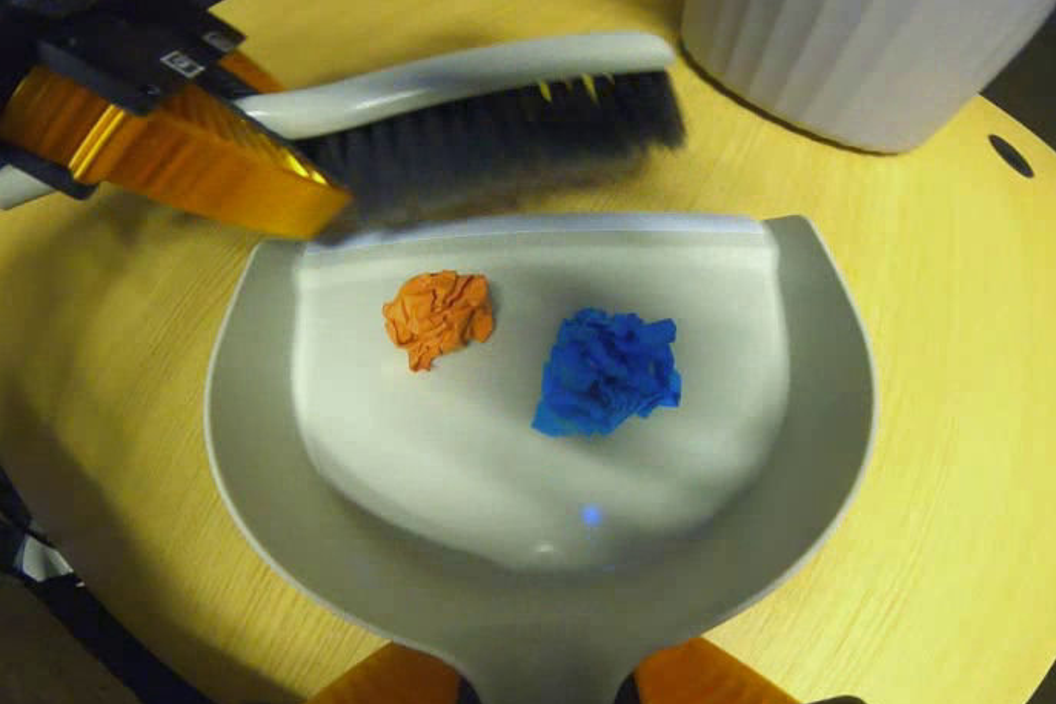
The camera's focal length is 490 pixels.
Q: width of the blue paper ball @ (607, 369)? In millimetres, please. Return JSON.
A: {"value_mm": 48}
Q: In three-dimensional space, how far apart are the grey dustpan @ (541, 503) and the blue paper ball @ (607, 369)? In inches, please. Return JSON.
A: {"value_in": 2.2}
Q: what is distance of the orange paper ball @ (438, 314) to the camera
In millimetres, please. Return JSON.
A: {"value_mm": 175}
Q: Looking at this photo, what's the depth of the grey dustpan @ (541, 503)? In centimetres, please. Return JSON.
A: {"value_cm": 16.3}
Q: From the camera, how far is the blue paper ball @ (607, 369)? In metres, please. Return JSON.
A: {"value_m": 0.163}
